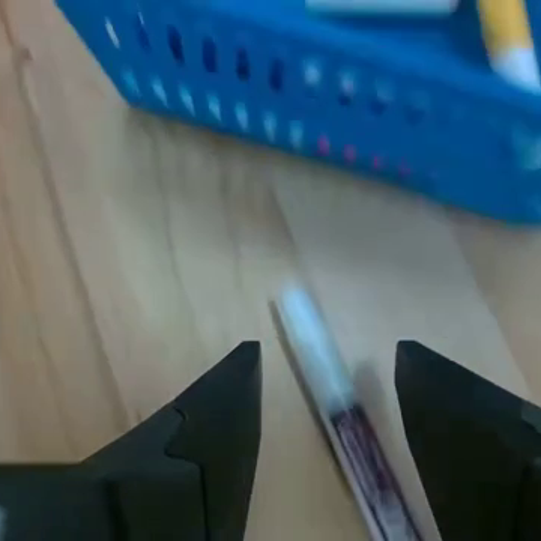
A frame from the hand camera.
fingers to the blue tray @ (432, 120) forward along the approach axis: 0.7 cm.
the dark red cap @ (367, 457) alignment move from the tool axis: 0.9 cm to the right, 2.4 cm down.
EE-frame vertical error the blue tray @ (432, 120): 5.0 cm up.
